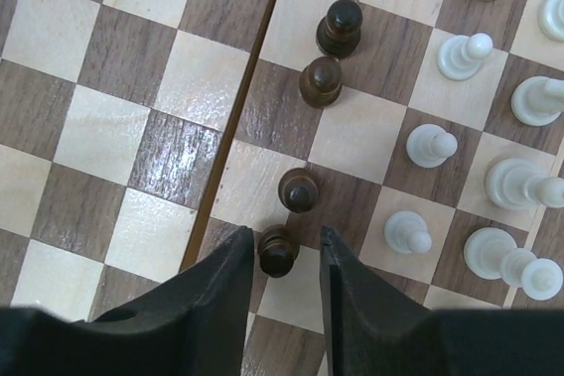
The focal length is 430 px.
Side to side, the width of the white pawn at (463, 51) is about 0.015 metres.
From the lens, the dark pawn at (337, 33) is about 0.134 metres away.
The distance of the white pawn at (463, 51) from the board at (343, 140) is about 0.051 metres.
